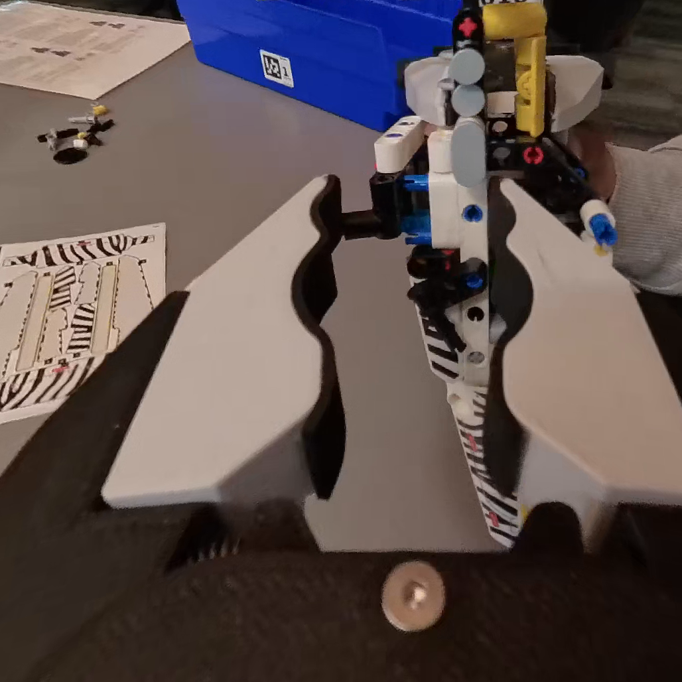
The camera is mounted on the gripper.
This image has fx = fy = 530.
I want to know how far the table seen at (234, 146) is from the camera. (in mm)
around 469 mm
Looking at this photo, is the surface at (235, 470) or the surface at (92, 243) farther from where the picture was taken?
the surface at (92, 243)
Say which is more distant from the camera: the surface at (142, 390) or the surface at (260, 141).
the surface at (260, 141)
